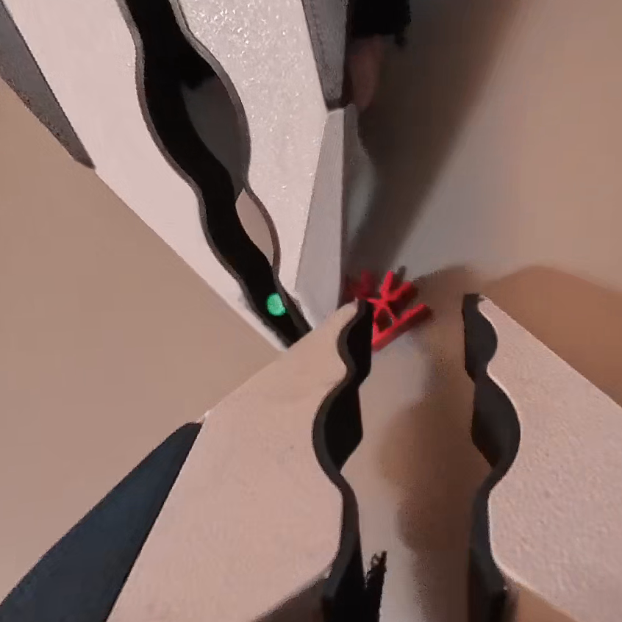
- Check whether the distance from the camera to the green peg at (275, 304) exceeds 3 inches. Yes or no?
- Yes
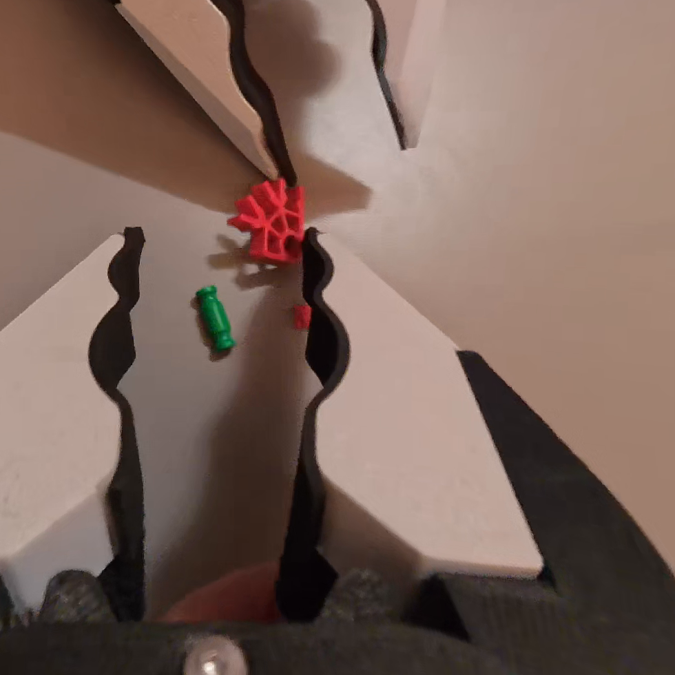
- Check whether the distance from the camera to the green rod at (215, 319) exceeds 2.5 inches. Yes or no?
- Yes
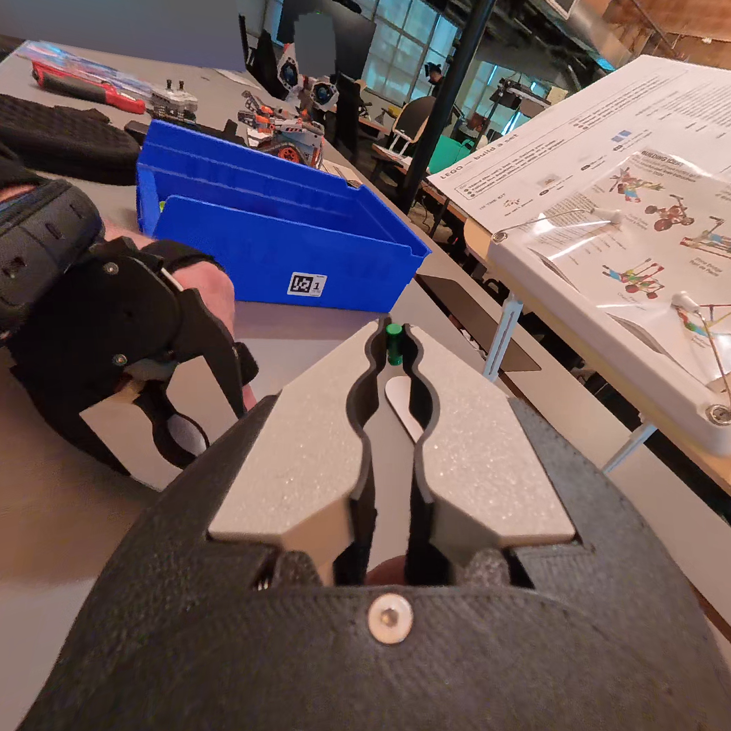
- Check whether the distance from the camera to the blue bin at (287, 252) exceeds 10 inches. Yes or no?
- Yes
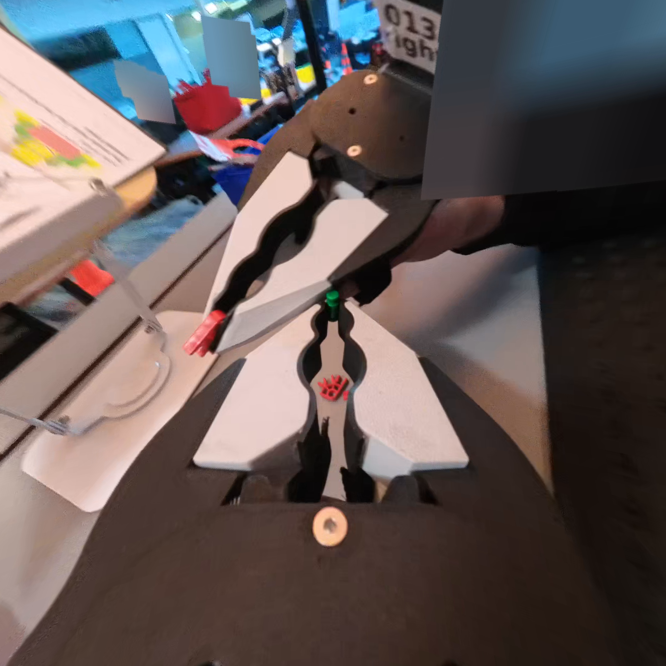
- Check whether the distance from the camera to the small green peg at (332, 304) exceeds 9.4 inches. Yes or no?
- No
